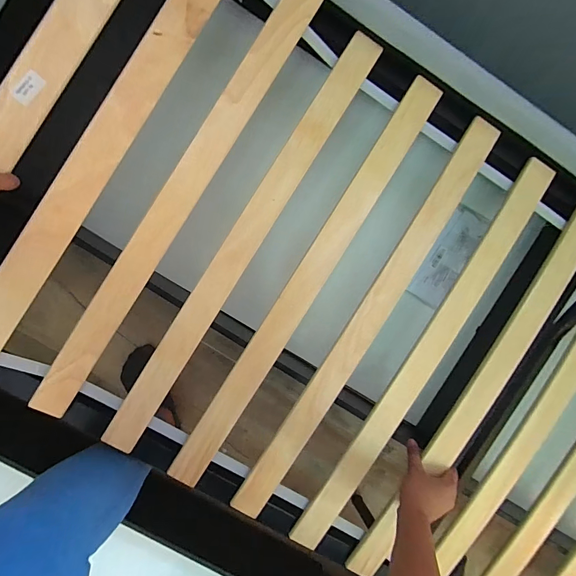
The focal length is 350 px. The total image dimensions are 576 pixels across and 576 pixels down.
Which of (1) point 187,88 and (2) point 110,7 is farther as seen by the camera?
(1) point 187,88

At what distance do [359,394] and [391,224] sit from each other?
391 millimetres

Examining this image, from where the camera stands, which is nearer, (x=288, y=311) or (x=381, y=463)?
(x=288, y=311)

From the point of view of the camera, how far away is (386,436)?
57.8 centimetres

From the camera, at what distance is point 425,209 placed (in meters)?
0.555

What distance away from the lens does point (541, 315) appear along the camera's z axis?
1.910 feet

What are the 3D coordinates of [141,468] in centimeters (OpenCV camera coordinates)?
(-24.5, 30.4, 58.6)

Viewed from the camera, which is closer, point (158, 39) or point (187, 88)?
point (158, 39)

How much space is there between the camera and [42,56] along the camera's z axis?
1.364 feet

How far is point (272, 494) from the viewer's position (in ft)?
1.895

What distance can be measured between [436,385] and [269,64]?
28.90 inches

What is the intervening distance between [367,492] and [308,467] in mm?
174

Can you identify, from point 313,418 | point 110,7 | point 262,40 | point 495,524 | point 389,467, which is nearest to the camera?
point 110,7

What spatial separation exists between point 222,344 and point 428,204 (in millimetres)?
506

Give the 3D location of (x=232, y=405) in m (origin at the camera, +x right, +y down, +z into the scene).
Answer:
(-0.088, 0.184, 0.549)

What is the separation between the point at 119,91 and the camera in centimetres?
44.1

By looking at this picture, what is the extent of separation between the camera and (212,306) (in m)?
0.537

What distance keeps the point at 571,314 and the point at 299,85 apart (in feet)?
2.253

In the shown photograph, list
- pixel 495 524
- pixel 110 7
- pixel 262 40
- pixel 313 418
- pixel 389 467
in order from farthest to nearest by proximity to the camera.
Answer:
pixel 389 467, pixel 495 524, pixel 313 418, pixel 262 40, pixel 110 7

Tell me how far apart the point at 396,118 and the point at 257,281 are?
419mm

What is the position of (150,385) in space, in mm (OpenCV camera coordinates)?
(-208, 148, 531)

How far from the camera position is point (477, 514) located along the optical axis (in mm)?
640

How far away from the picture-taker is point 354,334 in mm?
562
